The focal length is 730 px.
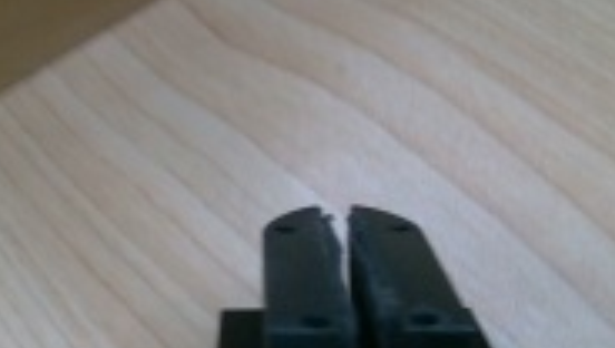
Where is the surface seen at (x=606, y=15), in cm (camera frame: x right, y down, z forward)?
(6.2, -3.3, 15.6)

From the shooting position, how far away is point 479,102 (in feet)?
0.464

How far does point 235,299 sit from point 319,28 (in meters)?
0.063

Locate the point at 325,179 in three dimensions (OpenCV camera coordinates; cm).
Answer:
(0.3, 0.1, 13.1)

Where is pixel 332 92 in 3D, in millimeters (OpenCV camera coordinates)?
(5, -16, 142)

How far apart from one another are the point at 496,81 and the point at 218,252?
0.064 metres

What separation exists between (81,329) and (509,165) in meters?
0.079

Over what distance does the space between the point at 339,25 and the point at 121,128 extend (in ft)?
0.164

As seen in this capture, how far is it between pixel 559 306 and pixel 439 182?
0.096 feet

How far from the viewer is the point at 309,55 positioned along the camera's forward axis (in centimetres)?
14.8

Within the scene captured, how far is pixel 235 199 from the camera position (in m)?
0.128

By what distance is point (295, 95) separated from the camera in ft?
0.466

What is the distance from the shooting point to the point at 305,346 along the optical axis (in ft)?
0.239

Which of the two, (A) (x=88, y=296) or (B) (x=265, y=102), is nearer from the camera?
(A) (x=88, y=296)

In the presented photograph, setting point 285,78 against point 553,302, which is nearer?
point 553,302

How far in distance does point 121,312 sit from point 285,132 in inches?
1.78

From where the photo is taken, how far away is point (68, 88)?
0.142 meters

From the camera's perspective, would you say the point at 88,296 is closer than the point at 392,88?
Yes

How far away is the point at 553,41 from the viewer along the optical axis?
0.495 feet

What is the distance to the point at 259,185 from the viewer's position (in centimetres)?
12.9

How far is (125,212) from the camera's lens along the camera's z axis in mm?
126
